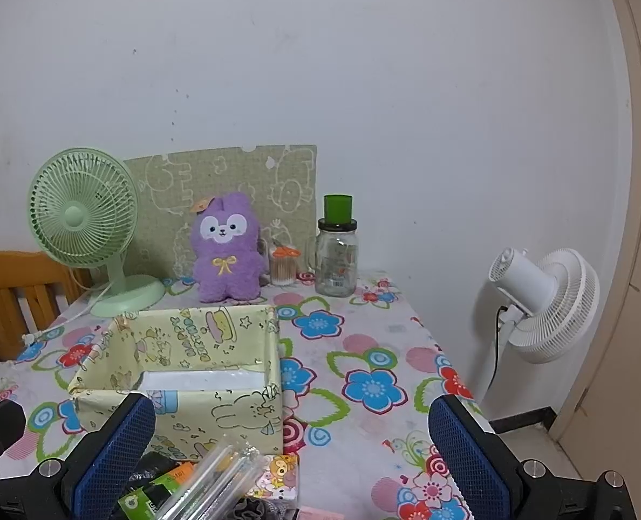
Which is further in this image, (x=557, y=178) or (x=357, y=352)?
(x=557, y=178)

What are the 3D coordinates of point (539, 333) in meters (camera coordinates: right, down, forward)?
(0.489, 0.144, 0.604)

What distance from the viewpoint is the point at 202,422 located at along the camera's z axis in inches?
9.52

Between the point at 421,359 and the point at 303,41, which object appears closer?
the point at 421,359

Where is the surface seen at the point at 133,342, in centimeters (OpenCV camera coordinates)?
(-23.4, 9.8, 35.8)

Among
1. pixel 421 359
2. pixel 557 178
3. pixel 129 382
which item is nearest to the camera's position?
pixel 129 382

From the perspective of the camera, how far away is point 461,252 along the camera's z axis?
2.589 feet

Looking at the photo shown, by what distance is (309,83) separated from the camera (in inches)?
24.67

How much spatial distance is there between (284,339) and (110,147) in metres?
0.569

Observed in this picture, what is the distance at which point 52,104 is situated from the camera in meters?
0.534

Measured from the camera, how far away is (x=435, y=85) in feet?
2.144

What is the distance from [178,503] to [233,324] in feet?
0.728

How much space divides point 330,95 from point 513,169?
1.613ft

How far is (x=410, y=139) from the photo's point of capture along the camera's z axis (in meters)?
0.688

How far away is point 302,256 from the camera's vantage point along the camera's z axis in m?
0.739

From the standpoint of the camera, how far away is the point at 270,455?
10.25 inches

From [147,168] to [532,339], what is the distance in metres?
0.927

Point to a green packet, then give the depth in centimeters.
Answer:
(143, 507), 17.2 centimeters
